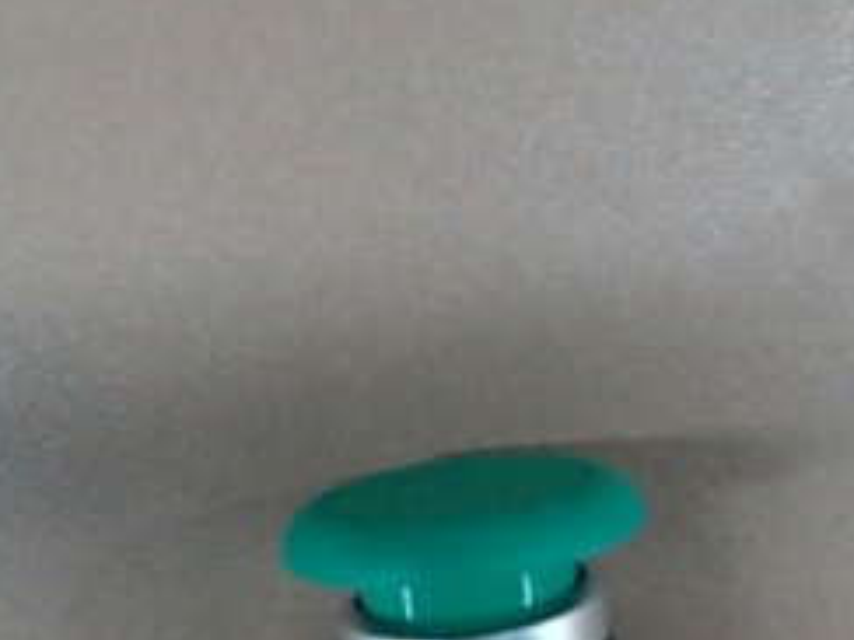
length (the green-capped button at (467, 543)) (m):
0.036
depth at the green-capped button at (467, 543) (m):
0.133
